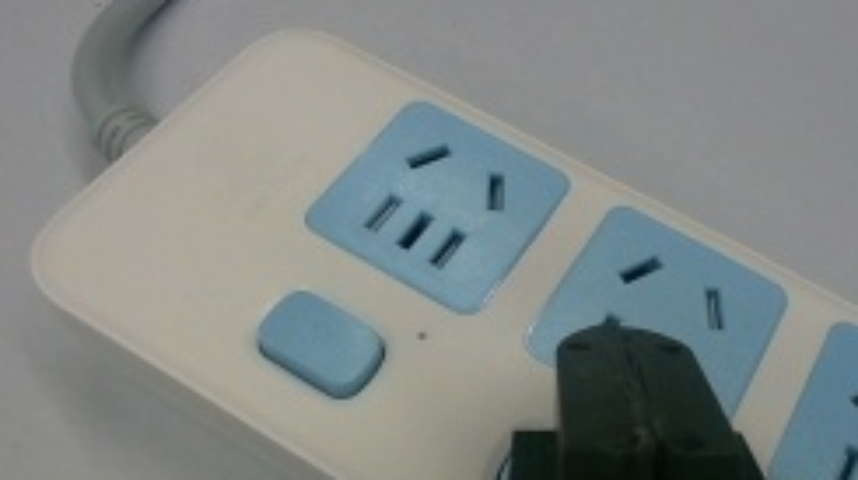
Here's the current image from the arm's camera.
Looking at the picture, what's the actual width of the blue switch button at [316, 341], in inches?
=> Roughly 0.5 in.
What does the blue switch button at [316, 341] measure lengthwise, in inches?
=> Roughly 0.7 in.
